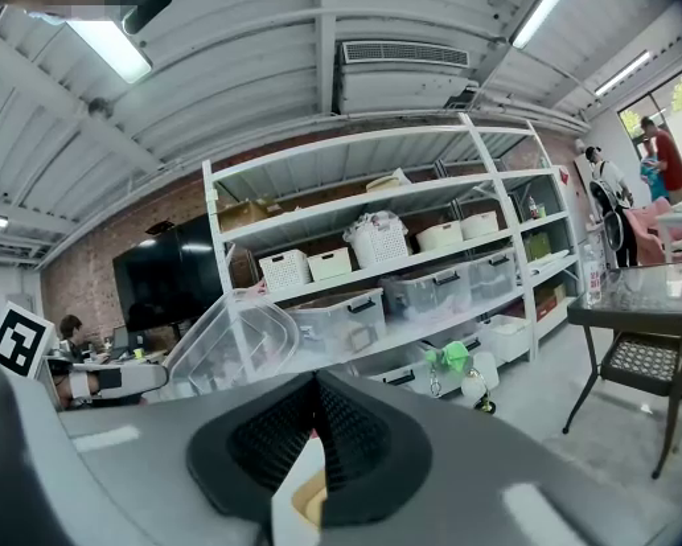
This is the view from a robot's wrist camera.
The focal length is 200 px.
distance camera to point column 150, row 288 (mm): 1135
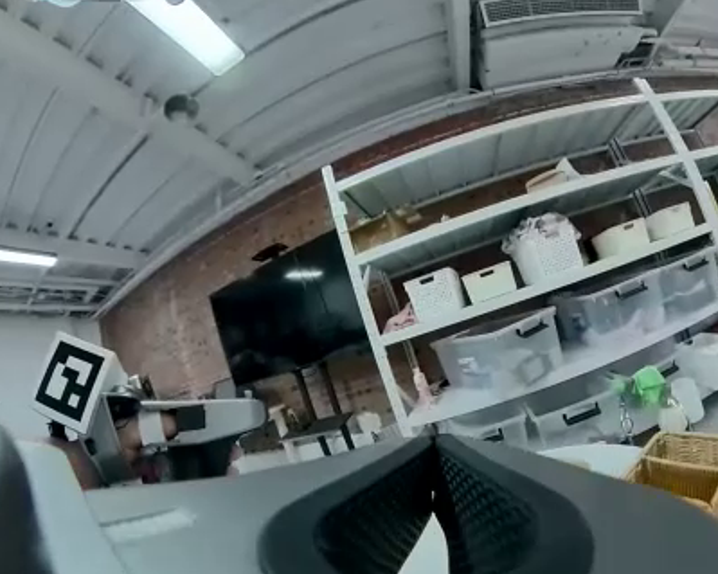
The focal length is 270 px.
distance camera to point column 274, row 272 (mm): 1745
